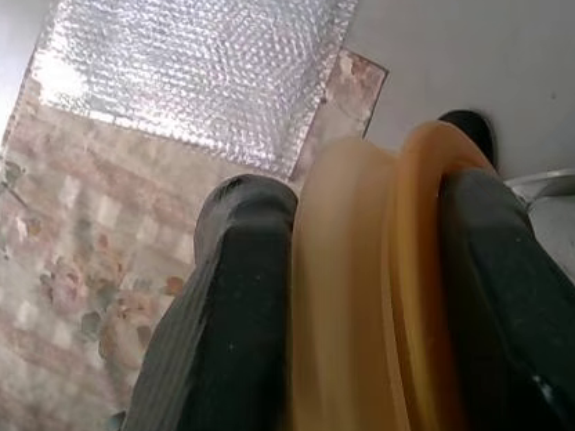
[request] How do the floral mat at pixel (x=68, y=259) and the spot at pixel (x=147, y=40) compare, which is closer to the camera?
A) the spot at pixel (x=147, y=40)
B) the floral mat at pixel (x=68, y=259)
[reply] A) the spot at pixel (x=147, y=40)
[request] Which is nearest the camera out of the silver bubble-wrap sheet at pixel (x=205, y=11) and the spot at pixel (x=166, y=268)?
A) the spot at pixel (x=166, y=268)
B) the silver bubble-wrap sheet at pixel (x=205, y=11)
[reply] B) the silver bubble-wrap sheet at pixel (x=205, y=11)
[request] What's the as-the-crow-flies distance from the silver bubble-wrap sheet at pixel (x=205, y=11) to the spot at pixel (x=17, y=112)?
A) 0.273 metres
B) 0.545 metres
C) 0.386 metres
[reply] A) 0.273 metres
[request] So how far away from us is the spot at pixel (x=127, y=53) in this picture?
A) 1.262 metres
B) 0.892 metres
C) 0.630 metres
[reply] C) 0.630 metres
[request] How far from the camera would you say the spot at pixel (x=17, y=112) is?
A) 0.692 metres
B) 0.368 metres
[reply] A) 0.692 metres
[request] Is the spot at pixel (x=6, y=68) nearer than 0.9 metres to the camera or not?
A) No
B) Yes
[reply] B) Yes
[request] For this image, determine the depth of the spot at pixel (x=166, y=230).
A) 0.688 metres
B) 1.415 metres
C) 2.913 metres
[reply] A) 0.688 metres
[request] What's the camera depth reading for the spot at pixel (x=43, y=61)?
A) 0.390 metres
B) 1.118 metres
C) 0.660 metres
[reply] C) 0.660 metres
